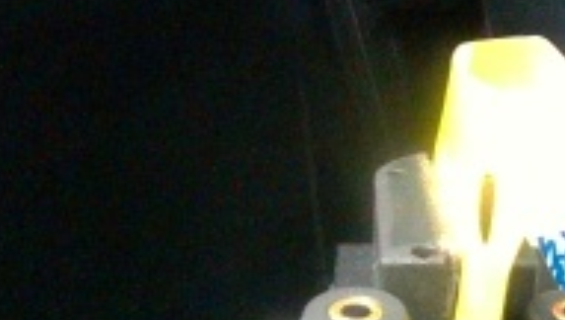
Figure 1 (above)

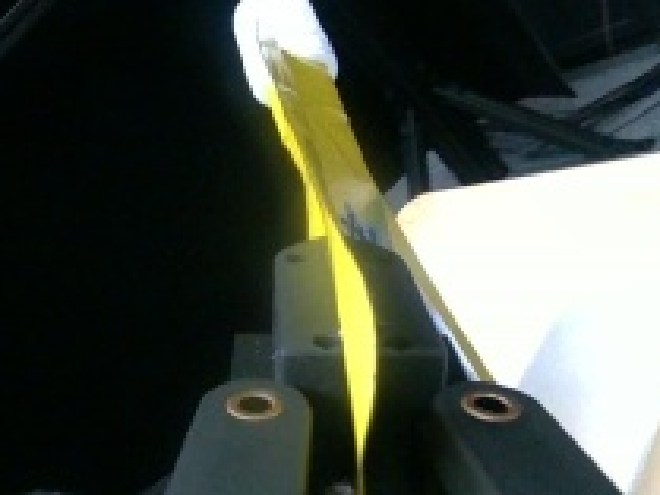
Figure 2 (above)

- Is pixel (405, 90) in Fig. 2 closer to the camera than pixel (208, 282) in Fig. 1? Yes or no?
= no
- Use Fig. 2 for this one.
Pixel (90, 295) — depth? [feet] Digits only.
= 3.6
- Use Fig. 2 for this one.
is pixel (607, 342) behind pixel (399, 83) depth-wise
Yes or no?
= no
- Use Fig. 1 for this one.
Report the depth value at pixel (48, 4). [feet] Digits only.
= 3.2
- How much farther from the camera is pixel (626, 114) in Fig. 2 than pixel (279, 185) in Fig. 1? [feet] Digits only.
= 1.0
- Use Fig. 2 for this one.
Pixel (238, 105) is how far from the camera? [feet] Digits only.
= 4.2
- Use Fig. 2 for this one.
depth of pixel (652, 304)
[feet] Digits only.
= 0.9
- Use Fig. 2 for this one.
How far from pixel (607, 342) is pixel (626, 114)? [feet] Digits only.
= 4.7
